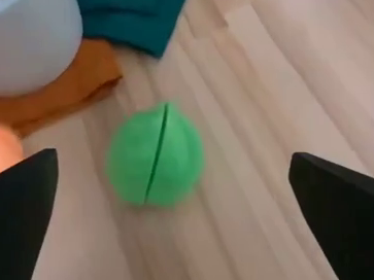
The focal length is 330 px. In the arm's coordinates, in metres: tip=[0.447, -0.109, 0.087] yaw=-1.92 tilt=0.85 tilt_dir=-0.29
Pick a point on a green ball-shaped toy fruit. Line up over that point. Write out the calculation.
Green ball-shaped toy fruit: at (155, 155)
Going straight down, the gripper lands at: (169, 202)
Offset right in the image ≈ -0.006 m
Offset up in the image ≈ 0.017 m
Image right, in the arm's axes = (cos(yaw), sin(yaw)) = (cos(-1.92), sin(-1.92)) = (-0.342, -0.940)
Image up, in the arm's axes = (-sin(yaw), cos(yaw)) = (0.940, -0.342)
Move = offset right × image right + offset up × image up = -0.006 × (-0.342, -0.940) + 0.017 × (0.940, -0.342) = (0.018, 0.000) m
Goal = tip + move = (0.447, -0.109) + (0.018, 0.000) = (0.465, -0.109) m
Length of the move = √(0.018² + 0.000²) = 0.018 m
Already lined up (within 0.02 m)? 0.018 < 0.02, so yes
